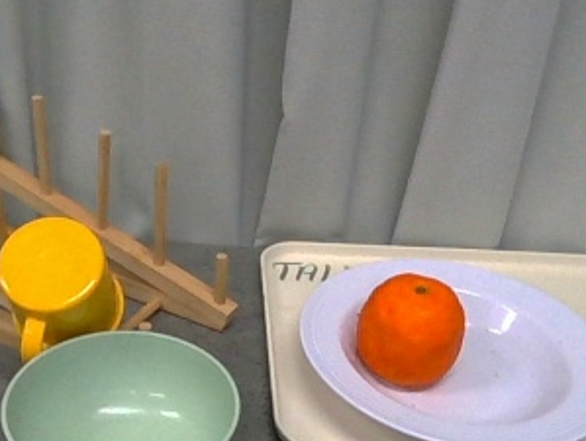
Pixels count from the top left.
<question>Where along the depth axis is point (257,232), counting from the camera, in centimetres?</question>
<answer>73.4 centimetres.</answer>
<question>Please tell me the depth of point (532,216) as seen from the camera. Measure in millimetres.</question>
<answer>744 millimetres.</answer>
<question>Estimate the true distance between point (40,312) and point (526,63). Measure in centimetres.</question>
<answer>42.8 centimetres.</answer>
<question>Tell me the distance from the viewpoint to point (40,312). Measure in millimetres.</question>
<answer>465 millimetres.</answer>
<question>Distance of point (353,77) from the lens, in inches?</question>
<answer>26.2 inches.</answer>
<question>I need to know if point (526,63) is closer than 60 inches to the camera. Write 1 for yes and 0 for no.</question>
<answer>1</answer>
